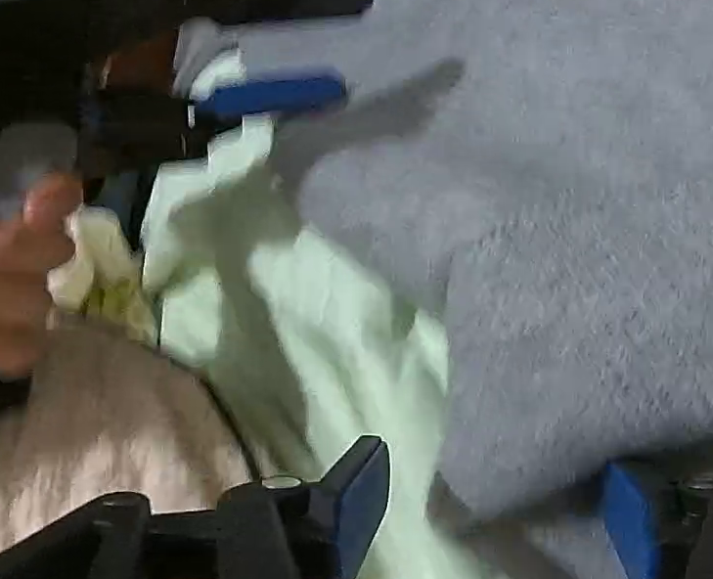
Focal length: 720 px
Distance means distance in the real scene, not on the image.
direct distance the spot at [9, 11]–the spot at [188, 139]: 106mm
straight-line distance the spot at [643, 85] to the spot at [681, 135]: 27mm
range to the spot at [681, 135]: 180mm
